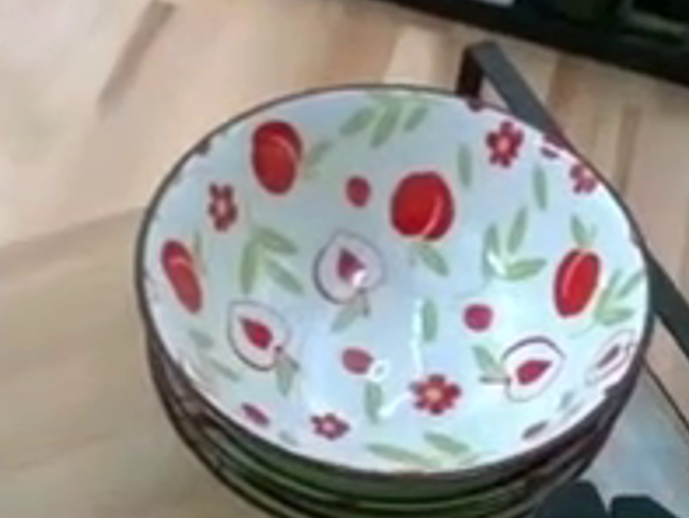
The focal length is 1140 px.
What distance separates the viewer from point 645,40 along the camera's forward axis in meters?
0.64

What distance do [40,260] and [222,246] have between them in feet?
0.30

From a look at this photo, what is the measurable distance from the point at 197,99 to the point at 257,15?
0.239 feet

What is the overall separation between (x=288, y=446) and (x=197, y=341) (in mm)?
47

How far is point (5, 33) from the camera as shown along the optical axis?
621 mm

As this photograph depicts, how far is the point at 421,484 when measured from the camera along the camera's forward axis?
244 millimetres

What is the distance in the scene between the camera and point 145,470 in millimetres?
324

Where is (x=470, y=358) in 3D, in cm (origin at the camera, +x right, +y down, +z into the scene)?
(3.5, 2.8, 31.1)

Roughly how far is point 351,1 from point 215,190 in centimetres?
39.7

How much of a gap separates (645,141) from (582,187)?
351 mm

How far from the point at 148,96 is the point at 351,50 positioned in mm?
114

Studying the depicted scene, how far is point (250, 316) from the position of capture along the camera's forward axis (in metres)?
0.30

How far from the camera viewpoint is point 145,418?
1.094 ft

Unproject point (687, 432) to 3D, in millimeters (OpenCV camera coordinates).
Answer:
(109, 55, 346)

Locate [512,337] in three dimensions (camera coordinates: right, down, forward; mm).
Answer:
(46, 22, 307)

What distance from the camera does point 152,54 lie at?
62.5cm

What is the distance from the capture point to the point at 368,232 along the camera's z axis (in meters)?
0.32

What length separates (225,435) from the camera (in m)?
0.25
